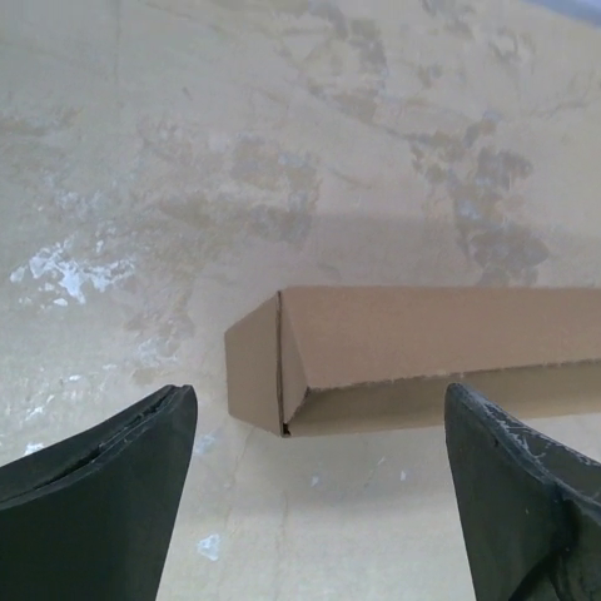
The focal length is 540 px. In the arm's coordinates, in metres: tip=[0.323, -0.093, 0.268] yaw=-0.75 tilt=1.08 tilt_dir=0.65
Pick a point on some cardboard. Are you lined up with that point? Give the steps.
Cardboard: at (347, 356)
Spot straight below the gripper: (269, 406)
Offset right in the picture ≈ 0.023 m
Offset up in the picture ≈ 0.018 m
Picture right, in the arm's axes = (cos(yaw), sin(yaw)) = (cos(-0.75), sin(-0.75)) = (0.732, -0.682)
Picture up, in the arm's axes = (-sin(yaw), cos(yaw)) = (0.682, 0.732)
Move = offset right × picture right + offset up × picture up = 0.023 × (0.732, -0.682) + 0.018 × (0.682, 0.732) = (0.029, -0.003) m
Target = tip + move = (0.323, -0.093) + (0.029, -0.003) = (0.352, -0.096) m
Distance to move = √(0.029² + (-0.003)²) = 0.029 m
Lined up (within 0.02 m)? 0.029 ≥ 0.02, so no
